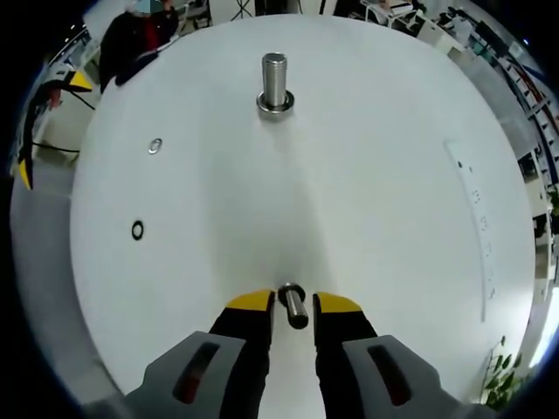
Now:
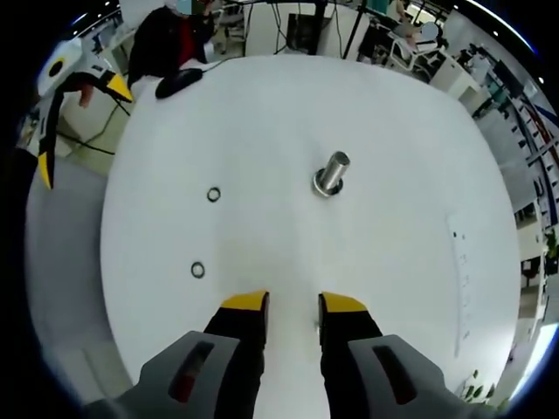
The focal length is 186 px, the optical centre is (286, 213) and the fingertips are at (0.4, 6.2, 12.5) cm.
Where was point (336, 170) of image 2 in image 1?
[274, 73]
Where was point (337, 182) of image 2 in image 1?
[284, 95]
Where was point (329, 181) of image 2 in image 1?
[274, 94]
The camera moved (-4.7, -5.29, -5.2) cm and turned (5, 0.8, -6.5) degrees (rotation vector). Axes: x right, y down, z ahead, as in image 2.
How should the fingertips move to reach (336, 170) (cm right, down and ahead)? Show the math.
Match in image 1: (274, 73)
Lens distortion: too large to triangulate
Depth ≈ 17.0 cm
Right of the camera ≈ 4.8 cm
Down from the camera ≈ -4.1 cm
Offset = (right, down, depth) - fingertips = (4.8, -4.1, 17.0) - (0.4, 6.2, 12.5) = (4.4, -10.3, 4.5) cm
Is that point where the fingertips would close? no
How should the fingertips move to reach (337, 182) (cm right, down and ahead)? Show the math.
Match in image 1: (284, 95)
Lens distortion: too large to triangulate
Depth ≈ 20.3 cm
Right of the camera ≈ 5.8 cm
Down from the camera ≈ -3.5 cm
Offset = (right, down, depth) - fingertips = (5.8, -3.5, 20.3) - (0.4, 6.2, 12.5) = (5.4, -9.7, 7.8) cm
Is that point where the fingertips would close? no
